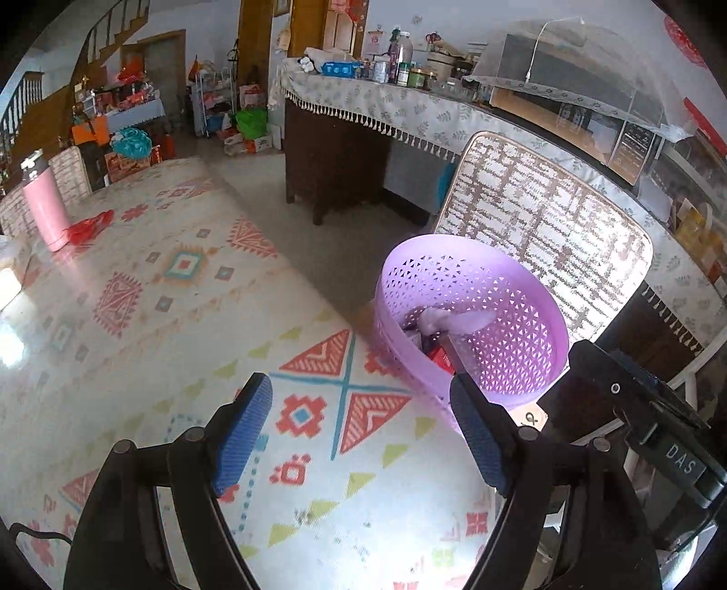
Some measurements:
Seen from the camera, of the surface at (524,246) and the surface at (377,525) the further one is the surface at (524,246).
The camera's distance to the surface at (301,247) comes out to 1483 mm.
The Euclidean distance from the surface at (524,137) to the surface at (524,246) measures 394 mm.
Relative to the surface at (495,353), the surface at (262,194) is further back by 1478 mm.
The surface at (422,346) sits 380 mm from the camera.
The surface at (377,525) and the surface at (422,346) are 269 mm apart.
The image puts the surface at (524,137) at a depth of 567 mm.
